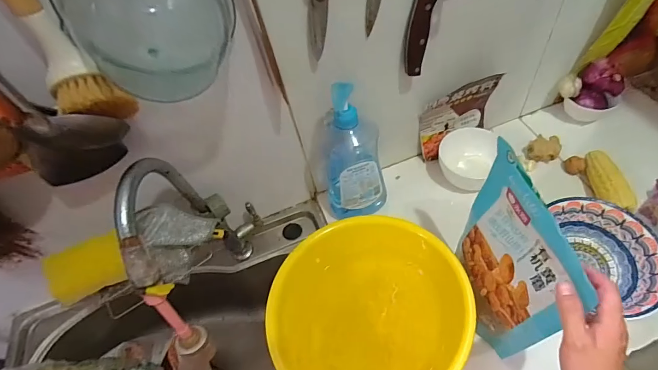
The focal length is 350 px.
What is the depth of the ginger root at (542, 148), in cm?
72.9
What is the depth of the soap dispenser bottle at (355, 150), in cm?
59.0
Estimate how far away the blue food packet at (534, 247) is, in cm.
46.2
